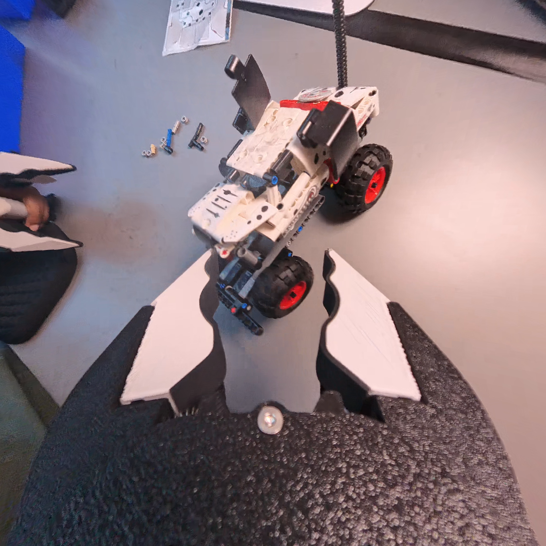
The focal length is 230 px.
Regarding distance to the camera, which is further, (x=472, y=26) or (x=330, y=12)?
(x=330, y=12)

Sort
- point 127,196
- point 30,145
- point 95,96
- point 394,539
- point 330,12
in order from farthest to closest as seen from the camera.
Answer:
point 30,145 > point 95,96 > point 127,196 > point 330,12 > point 394,539

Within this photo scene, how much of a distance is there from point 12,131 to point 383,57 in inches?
22.74

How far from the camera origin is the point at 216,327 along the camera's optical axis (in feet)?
0.266

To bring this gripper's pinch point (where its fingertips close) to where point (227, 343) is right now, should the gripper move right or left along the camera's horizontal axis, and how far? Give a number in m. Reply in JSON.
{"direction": "left", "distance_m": 0.051}

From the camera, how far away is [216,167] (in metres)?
0.282

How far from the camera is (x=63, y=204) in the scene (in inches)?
14.00

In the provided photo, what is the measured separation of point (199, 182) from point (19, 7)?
504mm

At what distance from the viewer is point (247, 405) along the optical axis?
0.813ft

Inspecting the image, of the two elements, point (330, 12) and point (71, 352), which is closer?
point (330, 12)

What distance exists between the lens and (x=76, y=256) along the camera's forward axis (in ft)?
1.103

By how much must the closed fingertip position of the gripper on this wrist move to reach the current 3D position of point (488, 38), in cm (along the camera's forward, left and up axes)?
(5.5, -19.6, 19.8)

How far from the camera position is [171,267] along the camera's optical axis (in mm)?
290

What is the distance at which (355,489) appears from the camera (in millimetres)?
42

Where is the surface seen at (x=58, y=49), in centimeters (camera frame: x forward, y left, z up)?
(38.8, 36.4, 37.8)

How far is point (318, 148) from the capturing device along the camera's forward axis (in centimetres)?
14.7

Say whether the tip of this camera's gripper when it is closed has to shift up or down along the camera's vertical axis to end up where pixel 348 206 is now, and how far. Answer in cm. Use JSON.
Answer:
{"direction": "up", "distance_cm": 4.4}

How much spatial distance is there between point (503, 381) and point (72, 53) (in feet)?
2.334

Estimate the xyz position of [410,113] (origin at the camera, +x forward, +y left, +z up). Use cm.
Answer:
(22.3, -13.4, 15.5)

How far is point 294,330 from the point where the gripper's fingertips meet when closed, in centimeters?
11.7

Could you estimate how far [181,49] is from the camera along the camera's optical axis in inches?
12.24

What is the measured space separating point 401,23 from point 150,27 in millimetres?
339

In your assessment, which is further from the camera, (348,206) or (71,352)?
(71,352)

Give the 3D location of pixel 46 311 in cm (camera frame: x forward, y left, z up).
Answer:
(33.6, 33.2, -5.6)

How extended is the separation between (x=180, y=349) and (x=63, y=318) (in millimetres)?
384

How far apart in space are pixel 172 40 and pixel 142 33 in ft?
0.204

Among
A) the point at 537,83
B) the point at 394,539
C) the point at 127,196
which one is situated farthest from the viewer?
the point at 127,196
